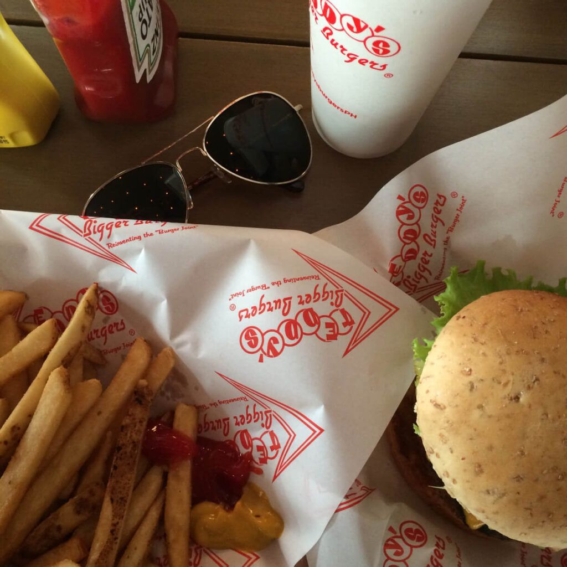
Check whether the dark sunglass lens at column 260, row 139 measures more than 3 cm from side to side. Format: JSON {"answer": true}
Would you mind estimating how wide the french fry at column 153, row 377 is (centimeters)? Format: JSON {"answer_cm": 0.9}
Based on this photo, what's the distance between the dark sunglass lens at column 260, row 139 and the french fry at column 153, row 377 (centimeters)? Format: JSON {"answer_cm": 14.9}
